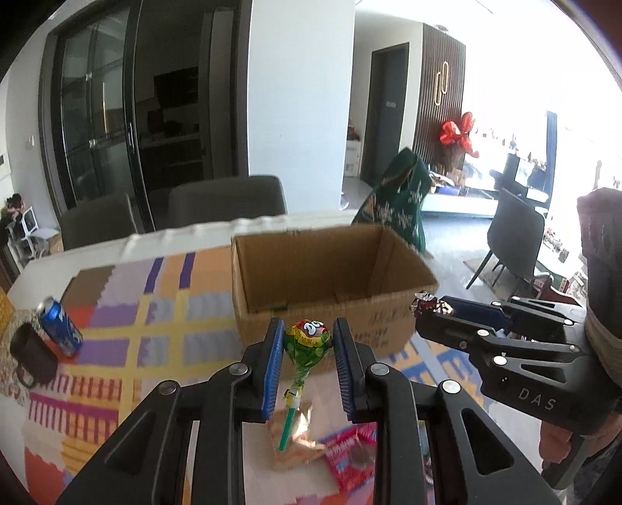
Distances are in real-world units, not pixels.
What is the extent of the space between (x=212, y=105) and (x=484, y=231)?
3080 mm

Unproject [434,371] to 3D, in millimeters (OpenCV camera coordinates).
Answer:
(196, 167, 306)

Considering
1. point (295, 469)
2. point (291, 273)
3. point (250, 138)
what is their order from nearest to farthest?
point (295, 469) < point (291, 273) < point (250, 138)

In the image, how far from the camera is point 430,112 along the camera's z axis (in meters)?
1.900

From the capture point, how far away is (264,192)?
0.694 m

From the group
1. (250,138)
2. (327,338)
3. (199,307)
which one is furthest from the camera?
(250,138)

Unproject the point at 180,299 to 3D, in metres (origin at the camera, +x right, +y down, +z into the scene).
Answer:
(-0.243, 0.067, 0.407)

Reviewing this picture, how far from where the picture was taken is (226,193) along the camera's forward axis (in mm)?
664

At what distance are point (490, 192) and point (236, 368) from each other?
3.682 m

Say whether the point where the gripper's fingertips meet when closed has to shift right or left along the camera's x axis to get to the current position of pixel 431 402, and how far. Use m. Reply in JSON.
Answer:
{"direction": "right", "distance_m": 0.042}

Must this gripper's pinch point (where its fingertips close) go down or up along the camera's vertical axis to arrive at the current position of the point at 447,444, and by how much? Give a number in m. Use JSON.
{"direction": "down", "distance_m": 0.018}

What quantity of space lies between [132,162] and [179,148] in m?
1.839

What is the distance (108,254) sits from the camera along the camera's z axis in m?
0.514

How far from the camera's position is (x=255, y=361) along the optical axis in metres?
0.091

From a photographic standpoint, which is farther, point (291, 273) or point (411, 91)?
point (411, 91)

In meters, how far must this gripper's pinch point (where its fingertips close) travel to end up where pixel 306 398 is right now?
0.205

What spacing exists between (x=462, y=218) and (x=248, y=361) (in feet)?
10.683

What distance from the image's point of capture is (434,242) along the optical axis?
205.1cm

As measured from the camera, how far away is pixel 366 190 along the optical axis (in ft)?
10.189

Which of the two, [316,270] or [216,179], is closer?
[316,270]

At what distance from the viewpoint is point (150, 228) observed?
1.371m

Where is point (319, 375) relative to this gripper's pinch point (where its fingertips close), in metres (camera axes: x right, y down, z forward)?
(0.016, 0.121, 0.177)

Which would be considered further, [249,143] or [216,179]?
[249,143]

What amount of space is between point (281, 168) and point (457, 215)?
7.322ft

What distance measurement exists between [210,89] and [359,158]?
270.7 cm

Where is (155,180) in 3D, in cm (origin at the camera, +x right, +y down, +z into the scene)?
(-212.9, -117.1, 269.8)

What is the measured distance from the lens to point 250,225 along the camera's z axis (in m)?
0.647
